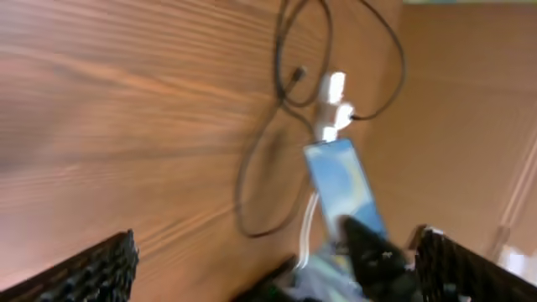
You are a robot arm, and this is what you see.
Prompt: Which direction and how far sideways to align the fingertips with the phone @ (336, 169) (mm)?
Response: right by 100 millimeters

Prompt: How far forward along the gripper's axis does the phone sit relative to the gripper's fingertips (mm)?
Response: around 279 millimeters

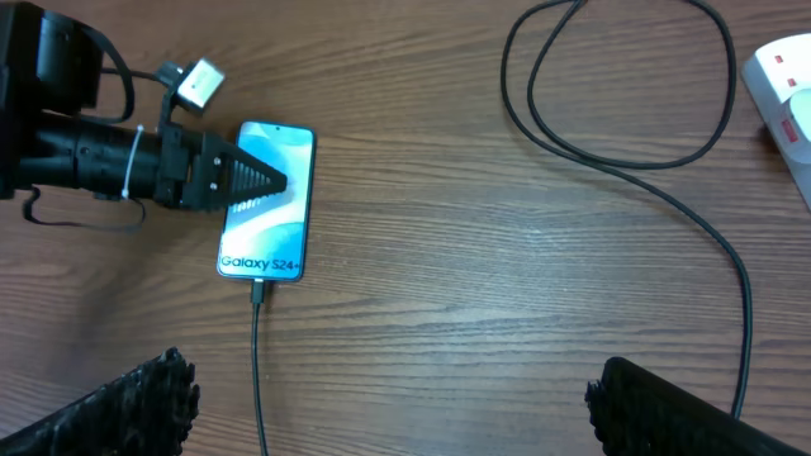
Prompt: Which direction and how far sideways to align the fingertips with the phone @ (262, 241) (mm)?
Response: left by 135 millimeters

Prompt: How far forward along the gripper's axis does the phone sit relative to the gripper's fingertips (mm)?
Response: around 278 millimeters

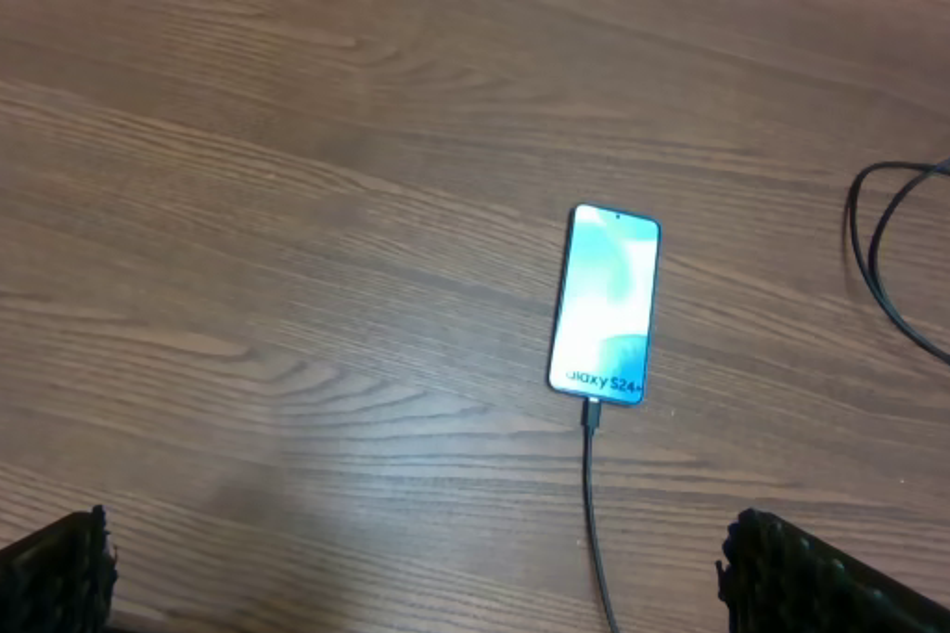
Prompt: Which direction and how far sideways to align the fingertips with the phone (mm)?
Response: right by 170 millimeters

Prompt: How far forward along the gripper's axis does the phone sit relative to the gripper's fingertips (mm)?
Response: around 394 millimeters

